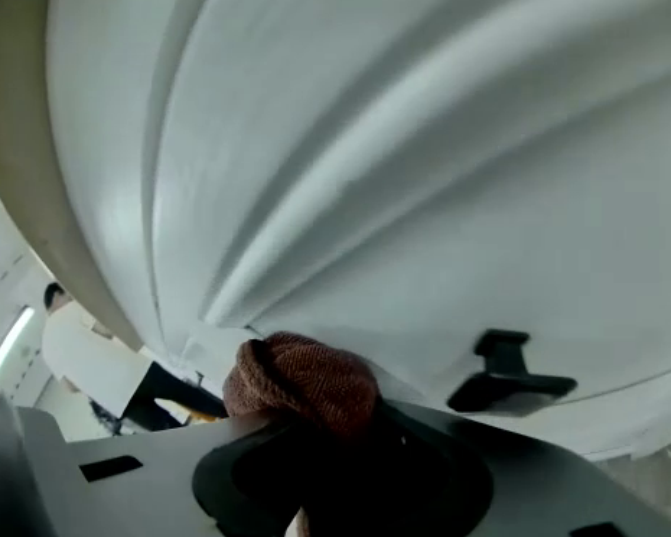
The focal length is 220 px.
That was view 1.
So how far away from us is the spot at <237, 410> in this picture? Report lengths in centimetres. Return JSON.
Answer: {"value_cm": 9.4}
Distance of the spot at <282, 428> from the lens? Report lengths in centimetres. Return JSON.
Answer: {"value_cm": 7.3}
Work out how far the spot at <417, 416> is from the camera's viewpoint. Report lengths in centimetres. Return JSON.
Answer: {"value_cm": 7.8}
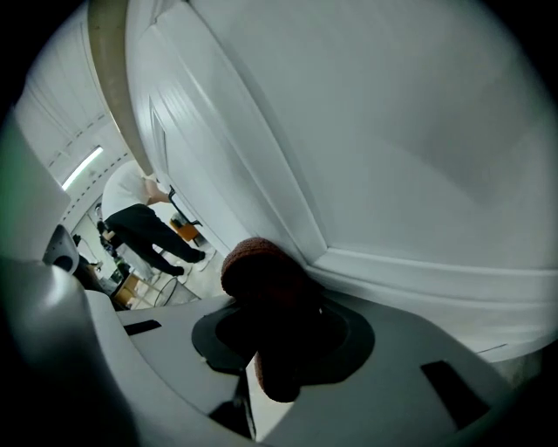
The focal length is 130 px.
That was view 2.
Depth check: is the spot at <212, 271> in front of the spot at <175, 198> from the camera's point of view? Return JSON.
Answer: {"value": false}
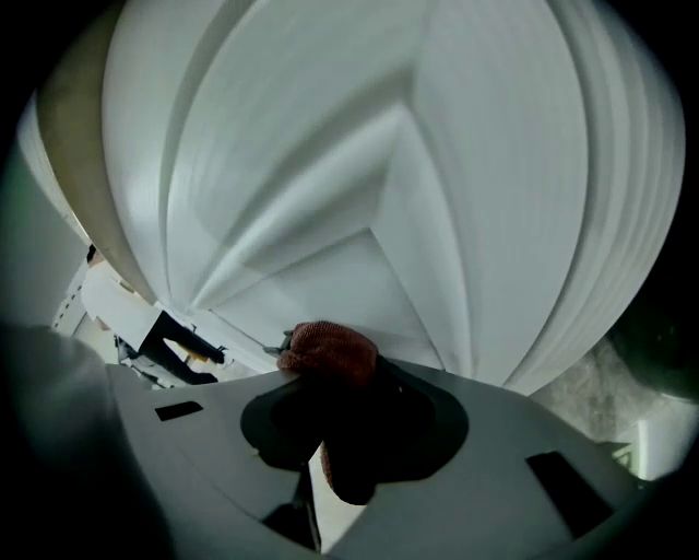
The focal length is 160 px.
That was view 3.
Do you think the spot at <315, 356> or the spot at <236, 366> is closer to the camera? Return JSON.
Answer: {"value": "spot at <315, 356>"}
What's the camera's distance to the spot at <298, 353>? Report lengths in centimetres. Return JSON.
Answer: {"value_cm": 9.3}
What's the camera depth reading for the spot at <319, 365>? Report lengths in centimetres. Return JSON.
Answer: {"value_cm": 9.0}
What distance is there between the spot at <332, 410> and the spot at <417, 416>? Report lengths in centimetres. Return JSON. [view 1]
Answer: {"value_cm": 3.8}
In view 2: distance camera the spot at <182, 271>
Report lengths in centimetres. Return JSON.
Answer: {"value_cm": 114.9}
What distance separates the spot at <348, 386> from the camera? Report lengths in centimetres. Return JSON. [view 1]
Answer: {"value_cm": 9.1}
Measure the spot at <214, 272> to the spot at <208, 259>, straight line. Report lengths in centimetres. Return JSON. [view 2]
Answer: {"value_cm": 25.3}
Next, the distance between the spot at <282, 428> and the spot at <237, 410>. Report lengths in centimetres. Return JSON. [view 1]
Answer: {"value_cm": 3.7}
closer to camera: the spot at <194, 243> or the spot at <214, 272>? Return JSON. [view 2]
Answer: {"value": "spot at <214, 272>"}
